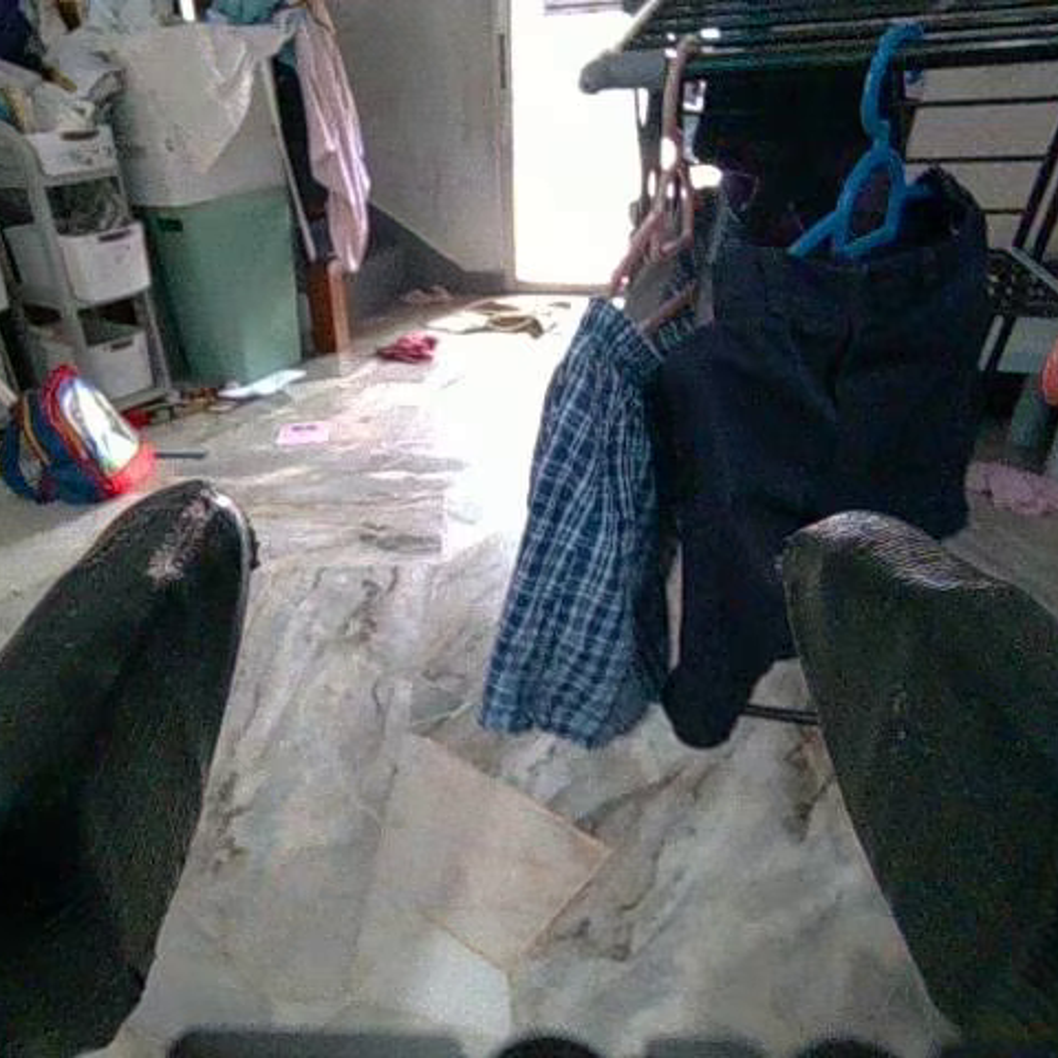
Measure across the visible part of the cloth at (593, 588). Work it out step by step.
Physical size ≈ 28.1 cm
Opposite edges: (563, 735), (645, 342)
Size in pixels = √((645 − 563)² + (735 − 342)²) = 401 px
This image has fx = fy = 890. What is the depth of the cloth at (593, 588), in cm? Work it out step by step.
Depth = focal length × physical size ÷ size in pixels = 890 × 28.1 ÷ 401 = 62.4 cm
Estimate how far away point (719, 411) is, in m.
0.562
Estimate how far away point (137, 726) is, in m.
0.067
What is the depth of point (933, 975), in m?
0.077
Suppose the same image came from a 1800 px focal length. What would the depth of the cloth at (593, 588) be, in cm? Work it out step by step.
Depth = focal length × physical size ÷ size in pixels = 1800 × 28.1 ÷ 401 = 126.1 cm
